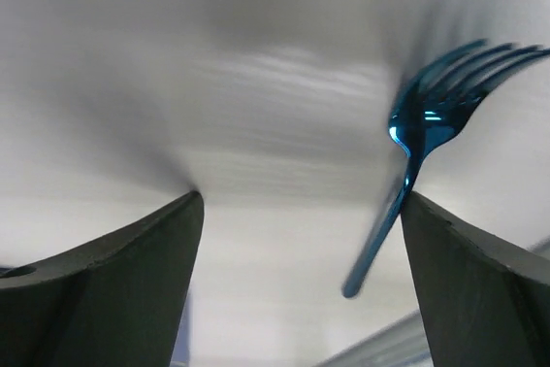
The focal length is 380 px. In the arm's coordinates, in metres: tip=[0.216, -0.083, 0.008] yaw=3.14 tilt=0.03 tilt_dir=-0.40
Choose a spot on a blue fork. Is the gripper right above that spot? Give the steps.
Blue fork: pixel (436, 104)
Going straight down, the gripper lands at: (300, 195)
Offset right in the image ≈ 0.040 m
Offset up in the image ≈ 0.050 m
Image right, in the arm's axes = (cos(yaw), sin(yaw)) = (cos(3.14), sin(3.14)) = (-1.000, 0.002)
Image up, in the arm's axes = (-sin(yaw), cos(yaw)) = (-0.002, -1.000)
Move = offset right * image right + offset up * image up = 0.040 * (-1.000, 0.002) + 0.050 * (-0.002, -1.000) = (-0.040, -0.050) m
New position = tip + move = (0.216, -0.083) + (-0.040, -0.050) = (0.176, -0.133) m
Length of the move = sqrt((-0.040)^2 + (-0.050)^2) = 0.064 m
Lined up (within 0.02 m)? 0.064 >= 0.02, so no
